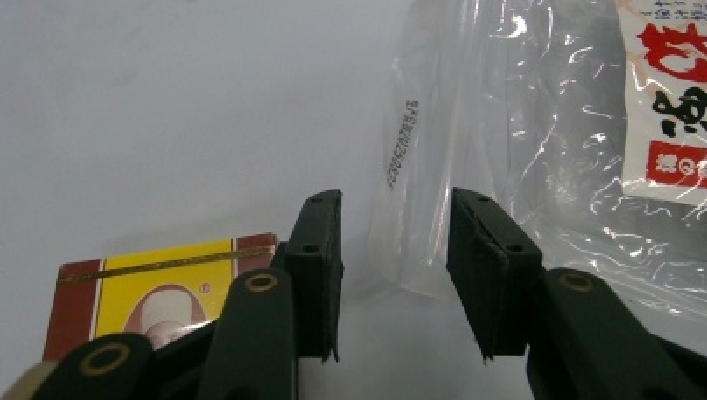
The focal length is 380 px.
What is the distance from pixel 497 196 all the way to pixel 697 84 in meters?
0.071

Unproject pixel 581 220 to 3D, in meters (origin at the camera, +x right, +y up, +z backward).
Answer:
(0.078, -0.007, -0.128)

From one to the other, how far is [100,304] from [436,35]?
6.21 inches

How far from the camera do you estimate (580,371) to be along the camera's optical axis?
0.053 m

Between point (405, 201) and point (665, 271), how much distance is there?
3.42 inches

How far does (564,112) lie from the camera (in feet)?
0.475

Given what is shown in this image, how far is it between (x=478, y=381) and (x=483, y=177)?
0.068m

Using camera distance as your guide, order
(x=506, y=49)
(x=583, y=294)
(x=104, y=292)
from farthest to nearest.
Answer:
(x=506, y=49), (x=104, y=292), (x=583, y=294)

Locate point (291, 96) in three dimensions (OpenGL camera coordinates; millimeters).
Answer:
(-25, 42, -154)

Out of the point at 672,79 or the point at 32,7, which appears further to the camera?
the point at 32,7

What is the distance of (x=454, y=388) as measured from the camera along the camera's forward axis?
0.109 meters

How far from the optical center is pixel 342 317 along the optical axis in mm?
119

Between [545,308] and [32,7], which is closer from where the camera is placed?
[545,308]

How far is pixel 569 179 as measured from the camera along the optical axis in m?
0.134

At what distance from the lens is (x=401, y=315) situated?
0.118 m

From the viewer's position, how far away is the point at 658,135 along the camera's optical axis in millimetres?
118

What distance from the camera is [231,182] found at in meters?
0.139

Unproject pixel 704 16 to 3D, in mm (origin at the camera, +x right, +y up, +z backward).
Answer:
(125, 65, -133)

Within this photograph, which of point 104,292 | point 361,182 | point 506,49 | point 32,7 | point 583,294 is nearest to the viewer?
point 583,294

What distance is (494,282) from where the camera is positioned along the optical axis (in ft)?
0.241

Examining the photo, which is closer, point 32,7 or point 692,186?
point 692,186

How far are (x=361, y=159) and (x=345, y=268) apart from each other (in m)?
0.041

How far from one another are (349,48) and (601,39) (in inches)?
4.20
